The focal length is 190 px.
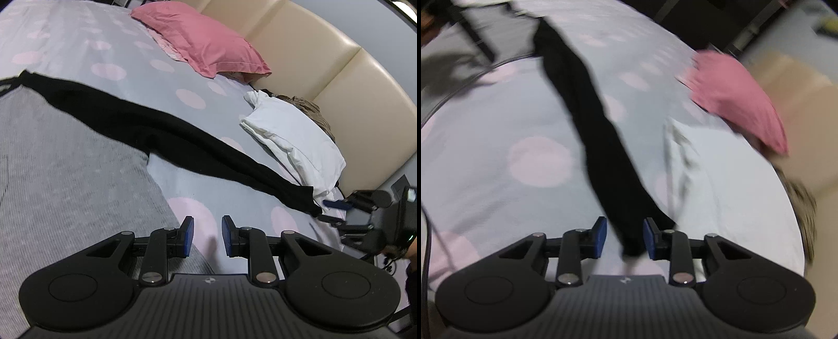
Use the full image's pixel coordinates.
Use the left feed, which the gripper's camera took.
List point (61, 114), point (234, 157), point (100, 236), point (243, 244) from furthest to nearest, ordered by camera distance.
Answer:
1. point (234, 157)
2. point (61, 114)
3. point (100, 236)
4. point (243, 244)

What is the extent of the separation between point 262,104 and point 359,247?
0.41 meters

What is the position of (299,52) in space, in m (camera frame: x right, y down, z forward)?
(0.399, -0.542, 0.672)

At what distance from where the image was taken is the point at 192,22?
58.7 centimetres

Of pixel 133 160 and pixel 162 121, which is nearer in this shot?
pixel 133 160

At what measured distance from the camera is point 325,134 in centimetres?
53.7

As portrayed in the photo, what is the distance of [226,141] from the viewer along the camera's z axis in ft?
1.13

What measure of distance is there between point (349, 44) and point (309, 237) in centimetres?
80.0

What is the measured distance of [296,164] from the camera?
16.33 inches

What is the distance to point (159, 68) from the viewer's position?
16.10 inches

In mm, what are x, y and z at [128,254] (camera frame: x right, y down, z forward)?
(-37, 37, 79)

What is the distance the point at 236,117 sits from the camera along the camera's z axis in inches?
18.13

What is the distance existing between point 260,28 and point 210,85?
0.59 meters

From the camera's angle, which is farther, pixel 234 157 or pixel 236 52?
pixel 236 52

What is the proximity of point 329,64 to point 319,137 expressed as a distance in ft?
1.29

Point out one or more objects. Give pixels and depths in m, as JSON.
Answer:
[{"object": "pink pillow", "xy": [203, 44], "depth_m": 0.557}, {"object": "garment", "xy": [65, 182], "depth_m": 0.128}, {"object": "bed", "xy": [78, 34], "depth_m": 0.312}, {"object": "folded white cloth", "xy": [295, 141], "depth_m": 0.441}, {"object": "padded cream headboard", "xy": [325, 60], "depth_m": 0.606}]

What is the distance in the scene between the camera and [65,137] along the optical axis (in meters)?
0.15

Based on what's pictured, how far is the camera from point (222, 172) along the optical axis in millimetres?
265
